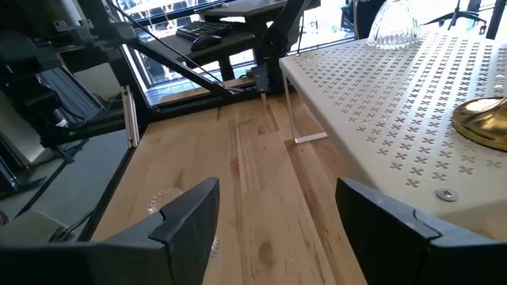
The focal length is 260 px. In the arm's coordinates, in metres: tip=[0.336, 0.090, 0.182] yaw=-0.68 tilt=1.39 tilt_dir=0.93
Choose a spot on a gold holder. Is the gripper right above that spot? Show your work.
Gold holder: at (479, 115)
Spot straight below the gripper: below the picture
Gap right in the picture ≈ 0.134 m
Gap up in the picture ≈ 0.071 m
Picture right, in the arm's axes = (cos(yaw), sin(yaw)) = (cos(-0.68), sin(-0.68)) = (0.778, -0.629)
Picture up, in the arm's axes = (-sin(yaw), cos(yaw)) = (0.629, 0.778)
Move = gap right * picture right + gap up * picture up = 0.134 * (0.778, -0.629) + 0.071 * (0.629, 0.778) = (0.149, -0.029) m
Target = tip + move = (0.336, 0.090) + (0.149, -0.029) = (0.485, 0.061) m
Length of the move = sqrt(0.149^2 + (-0.029)^2) = 0.152 m
Lined up (within 0.02 m)? 0.152 >= 0.02, so no
